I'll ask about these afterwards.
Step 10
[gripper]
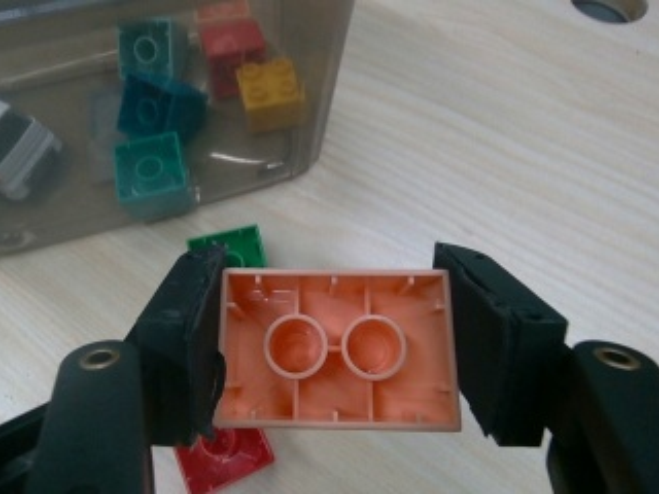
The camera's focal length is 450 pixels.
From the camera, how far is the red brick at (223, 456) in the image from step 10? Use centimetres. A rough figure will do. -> 16 cm
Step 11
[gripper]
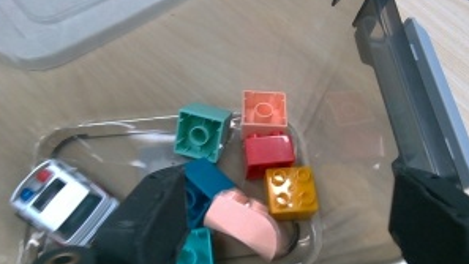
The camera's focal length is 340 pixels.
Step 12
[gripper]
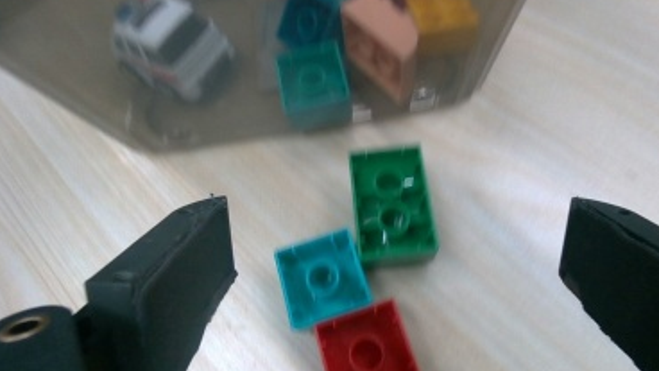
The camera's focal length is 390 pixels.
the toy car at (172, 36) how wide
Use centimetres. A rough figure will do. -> 4 cm
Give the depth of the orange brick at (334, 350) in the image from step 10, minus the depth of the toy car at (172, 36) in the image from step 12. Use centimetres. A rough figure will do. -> -4 cm
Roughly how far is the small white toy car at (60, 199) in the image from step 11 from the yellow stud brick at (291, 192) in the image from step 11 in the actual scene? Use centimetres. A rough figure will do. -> 14 cm
